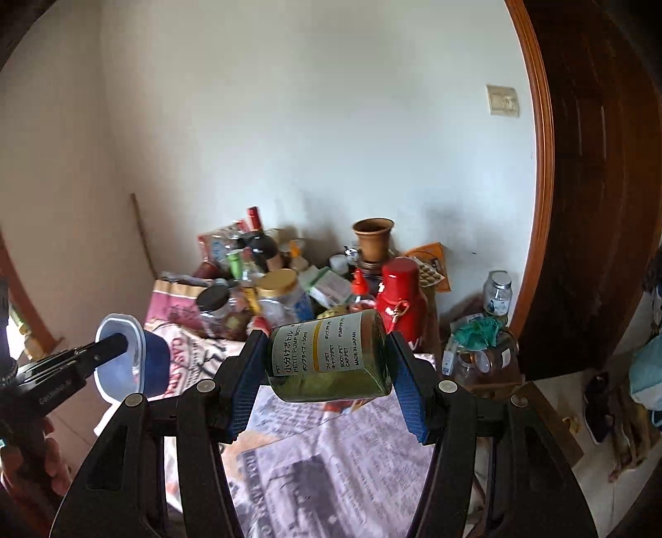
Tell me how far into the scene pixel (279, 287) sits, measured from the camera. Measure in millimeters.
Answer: 530 mm or so.
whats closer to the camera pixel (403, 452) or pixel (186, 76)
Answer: Pixel (403, 452) is closer.
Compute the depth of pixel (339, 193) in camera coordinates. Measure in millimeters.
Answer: Close to 699 mm.
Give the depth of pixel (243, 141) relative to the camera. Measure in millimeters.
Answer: Roughly 677 mm from the viewpoint.
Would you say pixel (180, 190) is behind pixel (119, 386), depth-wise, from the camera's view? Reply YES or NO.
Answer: YES
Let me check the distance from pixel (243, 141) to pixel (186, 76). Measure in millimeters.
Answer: ~357 mm
